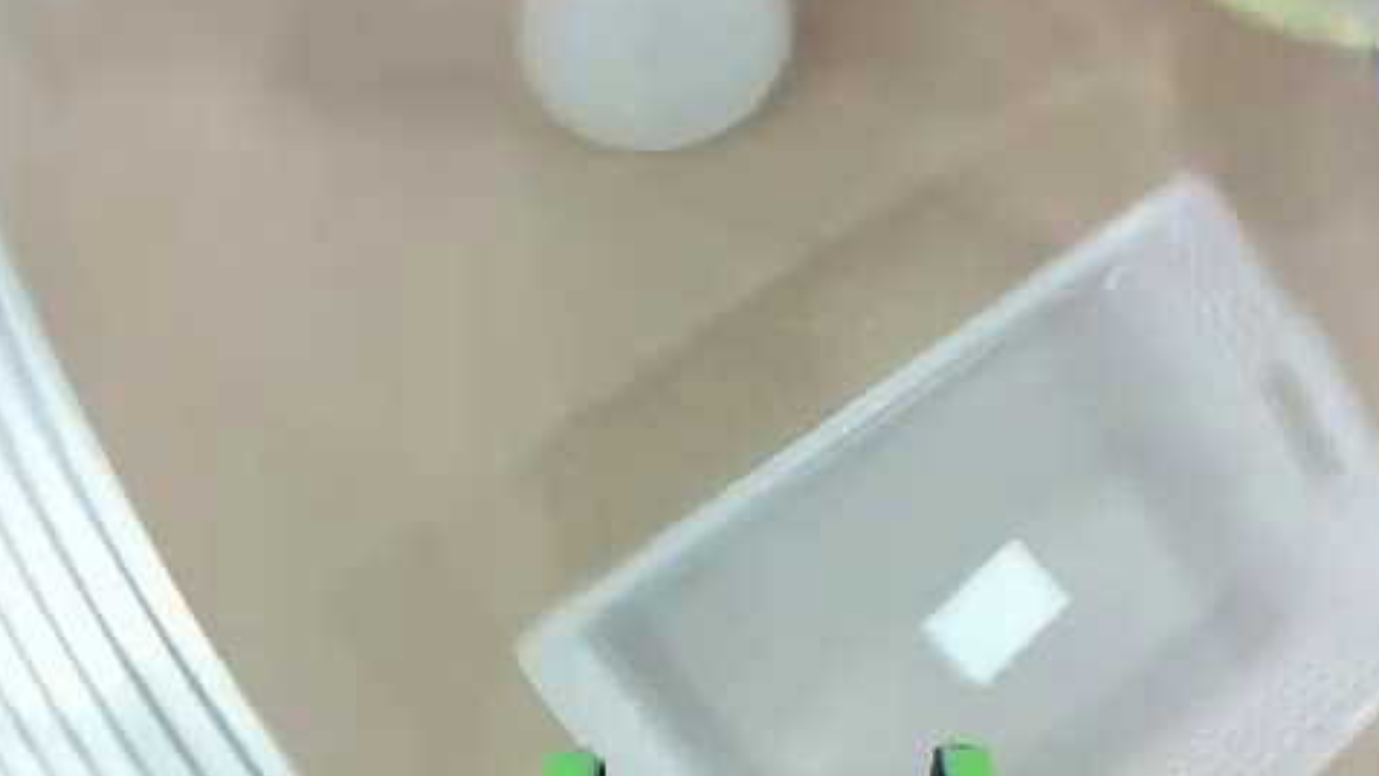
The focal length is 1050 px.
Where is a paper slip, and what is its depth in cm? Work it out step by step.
Pixel: (989, 612)
Opposite edges: (948, 661), (1040, 569)
Size in the image = √((1040 − 948)² + (661 − 569)²) = 130 px
Real size ≈ 5.3 cm
Distance = focal length × real size / size in the image = 1050 × 5.3 / 130 = 42.8 cm
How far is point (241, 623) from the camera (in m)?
0.38
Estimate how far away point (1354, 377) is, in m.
0.42
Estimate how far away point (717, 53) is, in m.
0.34
